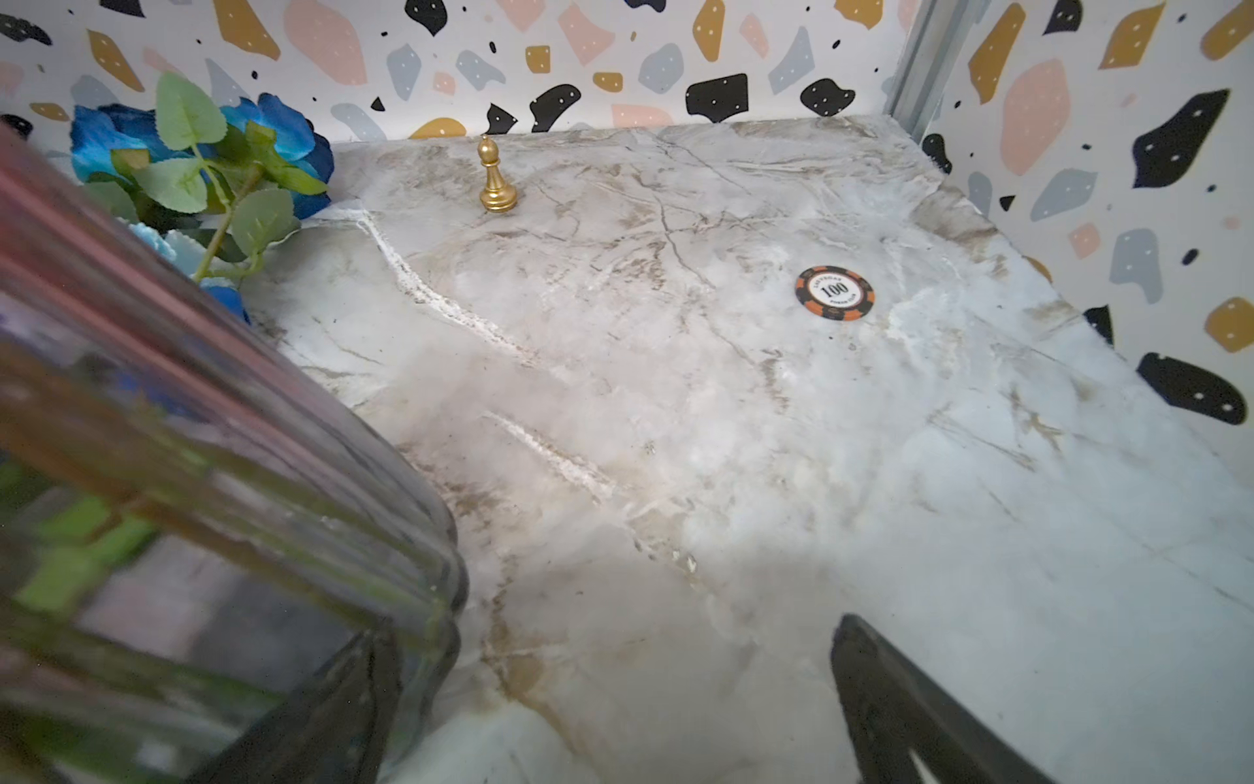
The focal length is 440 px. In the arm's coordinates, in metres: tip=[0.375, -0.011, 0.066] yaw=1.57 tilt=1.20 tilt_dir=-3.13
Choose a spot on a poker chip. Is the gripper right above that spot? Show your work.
Poker chip: pixel (833, 292)
Going straight down, the gripper lands at: (624, 688)
Gap right in the picture ~ 0.112 m
Gap up in the picture ~ 0.167 m
Picture right, in the arm's axes = (cos(yaw), sin(yaw)) = (cos(1.57), sin(1.57)) = (0.001, 1.000)
Picture up, in the arm's axes = (-sin(yaw), cos(yaw)) = (-1.000, 0.001)
Move = gap right * picture right + gap up * picture up = 0.112 * (0.001, 1.000) + 0.167 * (-1.000, 0.001) = (-0.167, 0.112) m
Goal = tip + move = (0.375, -0.011) + (-0.167, 0.112) = (0.208, 0.101) m
Distance to move = sqrt((-0.167)**2 + 0.112**2) = 0.201 m
Lined up (within 0.02 m)? 0.201 >= 0.02, so no
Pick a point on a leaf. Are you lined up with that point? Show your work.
Leaf: pixel (189, 118)
Going straight down, the gripper lands at: (624, 688)
Gap right in the picture ~ -0.247 m
Gap up in the picture ~ 0.245 m
Picture right, in the arm's axes = (cos(yaw), sin(yaw)) = (cos(1.57), sin(1.57)) = (0.001, 1.000)
Picture up, in the arm's axes = (-sin(yaw), cos(yaw)) = (-1.000, 0.001)
Move = gap right * picture right + gap up * picture up = -0.247 * (0.001, 1.000) + 0.245 * (-1.000, 0.001) = (-0.245, -0.247) m
Goal = tip + move = (0.375, -0.011) + (-0.245, -0.247) = (0.130, -0.258) m
Distance to move = sqrt((-0.245)**2 + (-0.247)**2) = 0.348 m
Lined up (within 0.02 m)? 0.348 >= 0.02, so no
